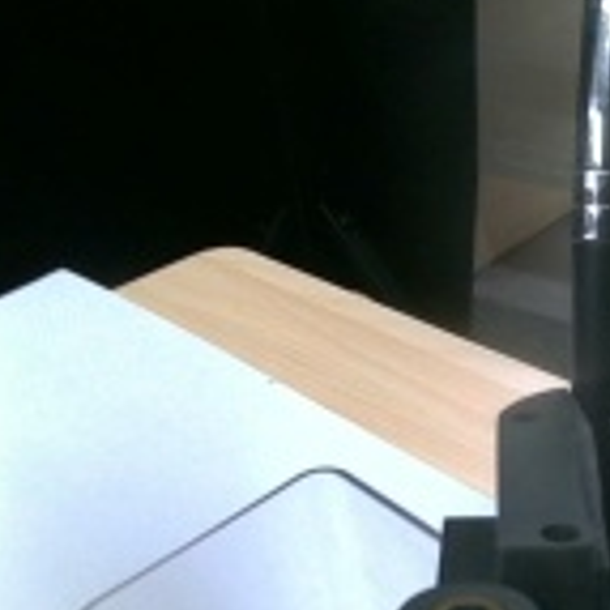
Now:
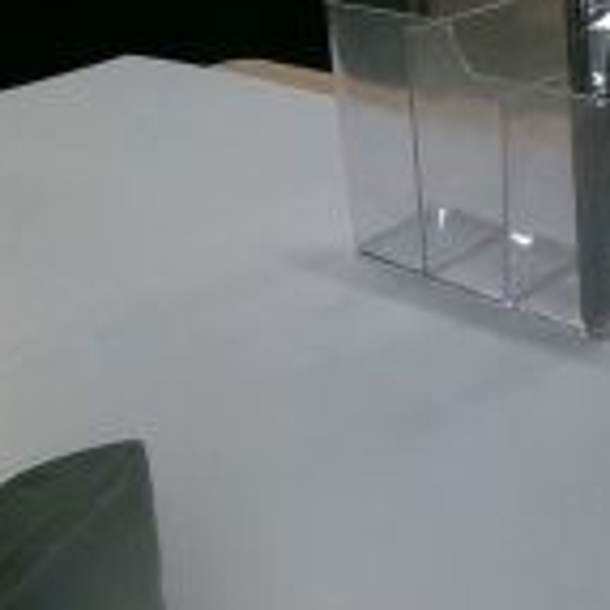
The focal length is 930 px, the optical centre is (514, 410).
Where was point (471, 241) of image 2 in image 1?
out of view
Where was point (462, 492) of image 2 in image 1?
out of view
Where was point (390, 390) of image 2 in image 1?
out of view
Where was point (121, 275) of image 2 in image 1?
out of view
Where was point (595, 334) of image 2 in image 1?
out of view
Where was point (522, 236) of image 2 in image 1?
out of view
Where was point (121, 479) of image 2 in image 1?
on the gripper
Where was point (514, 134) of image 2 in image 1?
out of view
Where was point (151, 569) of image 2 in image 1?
on the gripper
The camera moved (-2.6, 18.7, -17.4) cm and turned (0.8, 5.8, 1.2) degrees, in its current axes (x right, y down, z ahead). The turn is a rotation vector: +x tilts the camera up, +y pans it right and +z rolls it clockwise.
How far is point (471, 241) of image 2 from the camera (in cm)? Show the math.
In image 1: out of view, so can't triangulate
Depth ≈ 34.2 cm
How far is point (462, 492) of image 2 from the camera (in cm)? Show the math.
In image 1: out of view, so can't triangulate
Depth ≈ 26.1 cm
